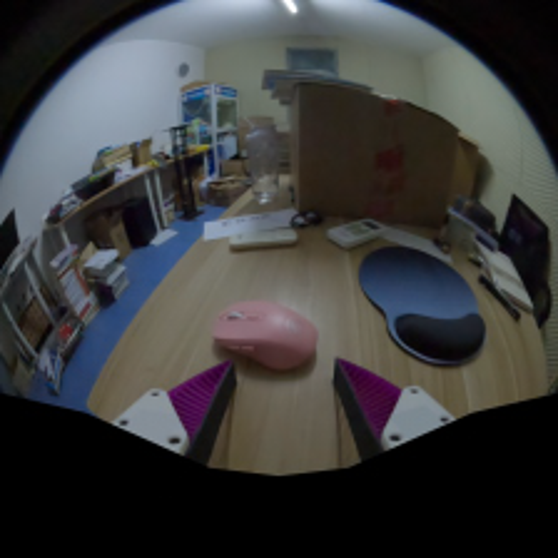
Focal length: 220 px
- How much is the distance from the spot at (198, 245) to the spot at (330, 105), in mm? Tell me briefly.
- Straight-line distance, the spot at (198, 245) to the spot at (330, 105): 385 mm.
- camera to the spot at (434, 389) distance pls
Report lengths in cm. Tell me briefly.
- Looking through the camera, the spot at (434, 389) is about 16.2 cm away.
